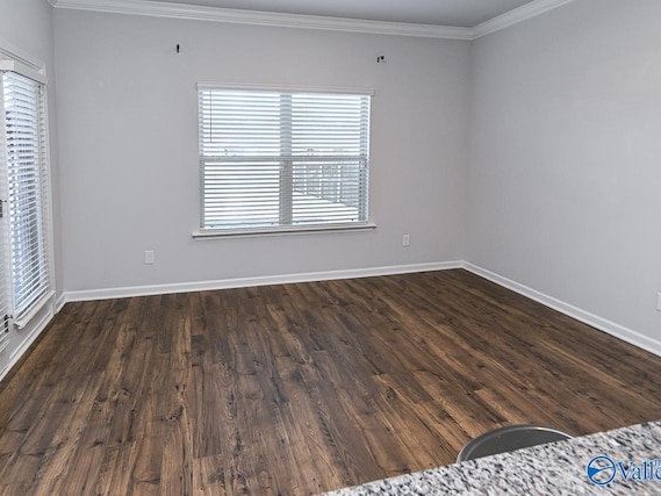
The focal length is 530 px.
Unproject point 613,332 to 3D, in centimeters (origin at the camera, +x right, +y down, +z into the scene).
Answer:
(212, 63, 399)

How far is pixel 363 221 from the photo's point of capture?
222 inches

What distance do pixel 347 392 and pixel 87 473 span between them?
1.39 metres

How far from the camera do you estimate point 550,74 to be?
4545 millimetres

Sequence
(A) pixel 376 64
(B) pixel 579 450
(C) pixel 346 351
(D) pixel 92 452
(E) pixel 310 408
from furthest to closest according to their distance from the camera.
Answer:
1. (A) pixel 376 64
2. (C) pixel 346 351
3. (E) pixel 310 408
4. (D) pixel 92 452
5. (B) pixel 579 450

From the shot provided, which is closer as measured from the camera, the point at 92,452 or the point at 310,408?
the point at 92,452

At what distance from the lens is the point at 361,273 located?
5.71 metres

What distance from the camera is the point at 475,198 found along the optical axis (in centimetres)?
580

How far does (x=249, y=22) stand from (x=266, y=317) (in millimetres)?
2704

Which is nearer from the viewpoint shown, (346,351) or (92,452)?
(92,452)

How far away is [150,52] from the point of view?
15.4 feet

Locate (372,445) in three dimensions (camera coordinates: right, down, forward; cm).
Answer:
(20, 92, 249)

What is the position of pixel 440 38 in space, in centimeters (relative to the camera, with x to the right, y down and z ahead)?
(115, -219, 557)

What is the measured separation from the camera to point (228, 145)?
5.03 m

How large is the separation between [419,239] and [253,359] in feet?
9.60

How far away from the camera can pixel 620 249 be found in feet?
12.8

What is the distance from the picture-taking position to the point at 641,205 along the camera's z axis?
3711 millimetres

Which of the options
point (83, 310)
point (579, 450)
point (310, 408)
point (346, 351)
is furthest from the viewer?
point (83, 310)

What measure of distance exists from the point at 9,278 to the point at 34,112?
1376 millimetres

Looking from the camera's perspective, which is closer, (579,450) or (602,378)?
(579,450)

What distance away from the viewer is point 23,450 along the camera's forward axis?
94.7 inches

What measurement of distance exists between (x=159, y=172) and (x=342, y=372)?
268cm

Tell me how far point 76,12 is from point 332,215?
9.57 feet
